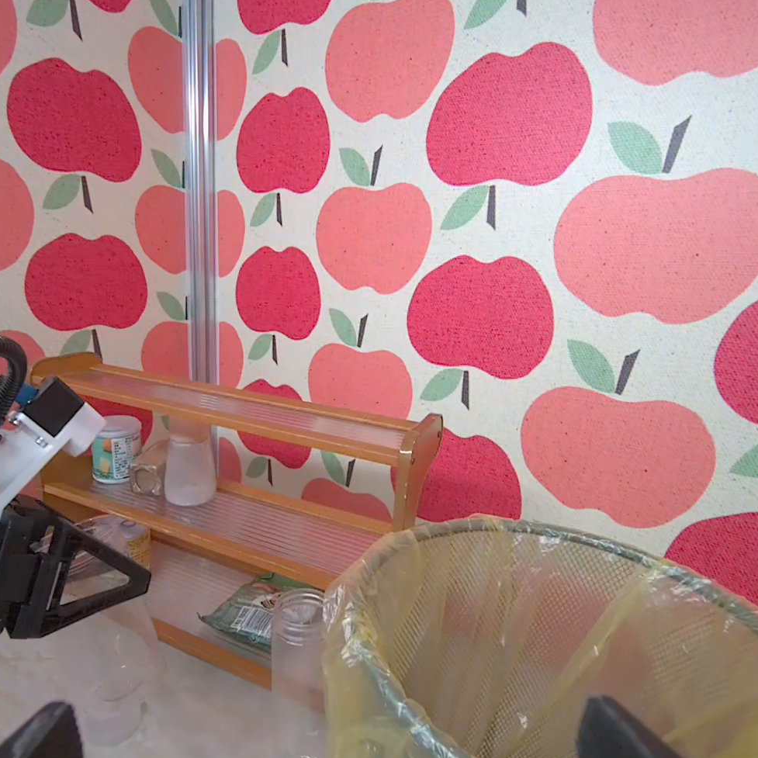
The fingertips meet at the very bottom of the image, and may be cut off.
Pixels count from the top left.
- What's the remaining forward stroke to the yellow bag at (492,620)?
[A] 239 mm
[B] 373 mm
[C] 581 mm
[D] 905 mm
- A
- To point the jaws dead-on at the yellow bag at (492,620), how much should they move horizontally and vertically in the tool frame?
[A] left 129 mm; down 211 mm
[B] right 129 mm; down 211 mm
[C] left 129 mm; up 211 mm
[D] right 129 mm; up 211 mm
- B
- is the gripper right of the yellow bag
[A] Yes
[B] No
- B
